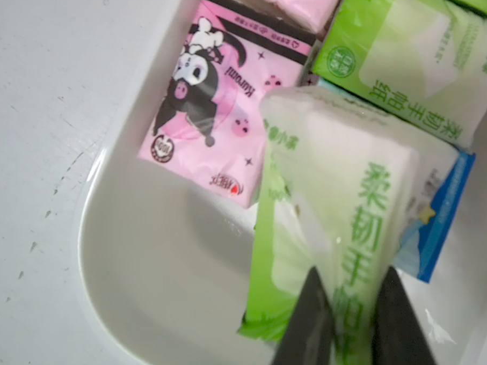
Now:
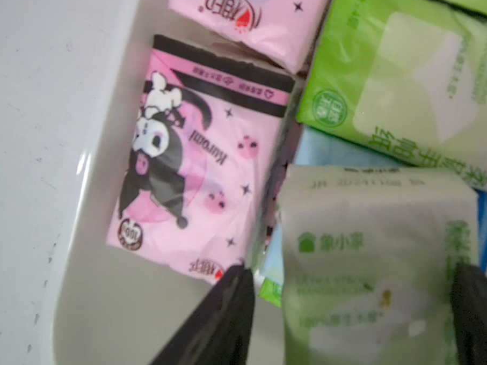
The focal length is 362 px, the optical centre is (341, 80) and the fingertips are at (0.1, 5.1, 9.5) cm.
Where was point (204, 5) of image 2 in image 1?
out of view
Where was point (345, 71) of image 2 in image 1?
[357, 33]
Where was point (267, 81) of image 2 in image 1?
[294, 34]
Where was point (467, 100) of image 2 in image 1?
[450, 66]
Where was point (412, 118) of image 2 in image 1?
[405, 75]
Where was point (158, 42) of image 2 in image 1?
out of view
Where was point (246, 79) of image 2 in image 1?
[277, 31]
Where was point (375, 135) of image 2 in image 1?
[375, 87]
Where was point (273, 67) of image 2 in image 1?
[299, 25]
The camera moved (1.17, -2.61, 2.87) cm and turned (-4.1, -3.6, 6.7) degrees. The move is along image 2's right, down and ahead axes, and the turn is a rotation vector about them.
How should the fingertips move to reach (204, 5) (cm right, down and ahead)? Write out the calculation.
Match in image 1: out of view, so can't triangulate
Depth by eye ≈ 11.9 cm
Right of the camera ≈ -4.5 cm
Down from the camera ≈ -2.3 cm
From the fingertips = (right, down, depth) - fingertips = (-4.5, -2.3, 11.9) - (0.1, 5.1, 9.5) = (-4.6, -7.4, 2.4) cm
Would the fingertips close on that exact spot? no
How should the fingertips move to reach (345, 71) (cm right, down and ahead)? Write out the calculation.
Match in image 1: (357, 33)
Lens distortion: small
With the camera's turn undone = (357, 33) rotated by (4.1, 3.6, -6.7) degrees = (373, 3)
Parallax in y = 3 - 71 = -68 px
Pixels from centre = 3 - 80 = -77 px
Depth = (focal length · move down - pixels from centre · move ahead) / parallax = (362 · (-2.61) - (-77) · 2.87) / (-68) = (-944.82 - (-220.99)) / (-68) = -723.83 / (-68) = 10.6 cm
Right of the camera = (x - centre x) · depth / focal length = (345 - 341) · 10.6 / 362 = 0.1 cm
Down from the camera = (y - centre y) · depth / focal length = (71 - 80) · 10.6 / 362 = -0.3 cm
From the fingertips = (right, down, depth) - fingertips = (0.1, -0.3, 10.6) - (0.1, 5.1, 9.5) = (0.0, -5.4, 1.1) cm
Would the fingertips close on that exact spot? no
